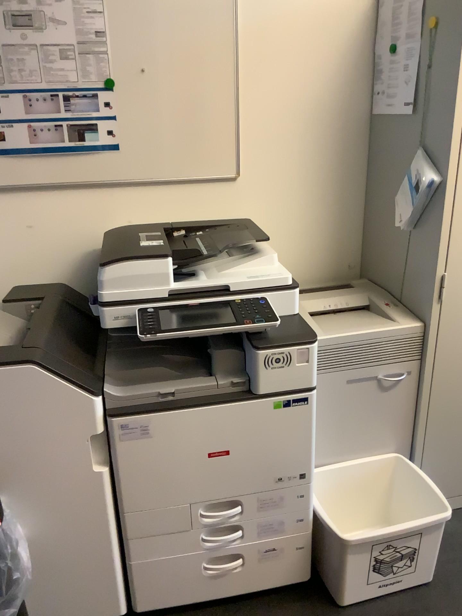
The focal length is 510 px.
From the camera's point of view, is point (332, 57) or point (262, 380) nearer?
point (262, 380)

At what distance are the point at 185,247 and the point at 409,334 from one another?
806mm

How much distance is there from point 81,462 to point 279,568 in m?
0.75

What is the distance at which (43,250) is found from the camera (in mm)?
1821

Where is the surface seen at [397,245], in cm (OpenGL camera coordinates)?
(60, 20, -184)

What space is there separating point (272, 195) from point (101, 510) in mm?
1232

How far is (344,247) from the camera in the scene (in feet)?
6.84

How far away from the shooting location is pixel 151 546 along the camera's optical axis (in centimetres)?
151

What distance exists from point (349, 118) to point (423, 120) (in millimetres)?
381

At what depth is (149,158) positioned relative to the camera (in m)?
1.79

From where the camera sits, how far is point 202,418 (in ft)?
4.58

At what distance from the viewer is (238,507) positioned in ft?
5.05

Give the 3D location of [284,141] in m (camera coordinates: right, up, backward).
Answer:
(0.20, 0.59, -1.88)

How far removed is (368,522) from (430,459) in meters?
0.33

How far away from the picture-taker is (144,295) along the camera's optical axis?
1424 millimetres

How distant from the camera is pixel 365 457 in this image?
1852 millimetres

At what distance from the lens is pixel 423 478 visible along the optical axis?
173 cm

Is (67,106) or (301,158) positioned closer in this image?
(67,106)

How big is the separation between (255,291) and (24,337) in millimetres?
703

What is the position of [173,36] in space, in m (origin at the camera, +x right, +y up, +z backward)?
(-0.19, 0.87, -1.67)

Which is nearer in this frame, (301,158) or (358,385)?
(358,385)

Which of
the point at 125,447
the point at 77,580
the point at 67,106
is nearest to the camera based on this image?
the point at 125,447

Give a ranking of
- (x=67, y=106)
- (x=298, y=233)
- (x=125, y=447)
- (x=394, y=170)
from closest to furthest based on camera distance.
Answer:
(x=125, y=447) → (x=67, y=106) → (x=394, y=170) → (x=298, y=233)
